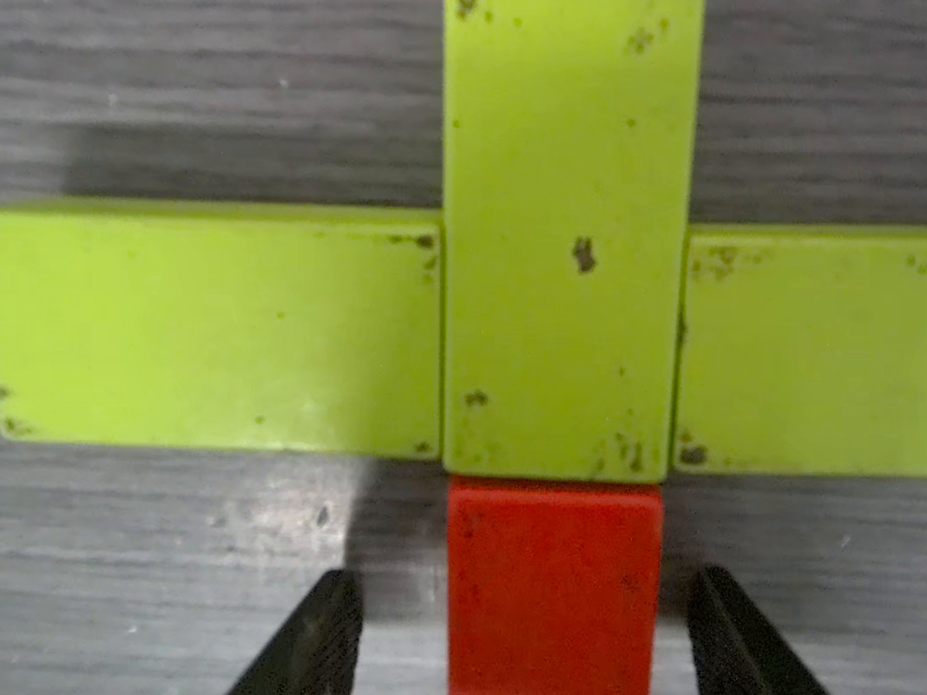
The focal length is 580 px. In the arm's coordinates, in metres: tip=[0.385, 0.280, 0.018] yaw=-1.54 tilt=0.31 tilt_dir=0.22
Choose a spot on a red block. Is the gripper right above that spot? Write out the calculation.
Red block: pixel (553, 622)
Going straight down, the gripper lands at: (537, 597)
Offset right in the image ≈ 0.003 m
Offset up in the image ≈ 0.009 m (as if seen from straight overhead; perspective puts the point's pixel below the landing spot)
Image right, in the arm's axes = (cos(yaw), sin(yaw)) = (cos(-1.54), sin(-1.54)) = (0.031, -1.000)
Image up, in the arm's axes = (-sin(yaw), cos(yaw)) = (1.000, 0.031)
Move = offset right * image right + offset up * image up = 0.003 * (0.031, -1.000) + 0.009 * (1.000, 0.031) = (0.009, -0.003) m
New position = tip + move = (0.385, 0.280) + (0.009, -0.003) = (0.394, 0.277) m
Distance to move = sqrt(0.009^2 + (-0.003)^2) = 0.009 m
Lined up (within 0.02 m)? 0.009 < 0.02, so yes
